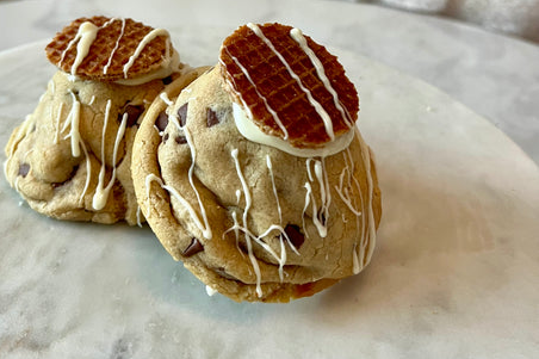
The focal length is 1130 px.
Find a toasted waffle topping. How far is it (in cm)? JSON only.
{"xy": [287, 84], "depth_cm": 37.2}
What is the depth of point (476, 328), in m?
0.368
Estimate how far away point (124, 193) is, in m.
0.406
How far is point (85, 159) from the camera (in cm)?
41.0
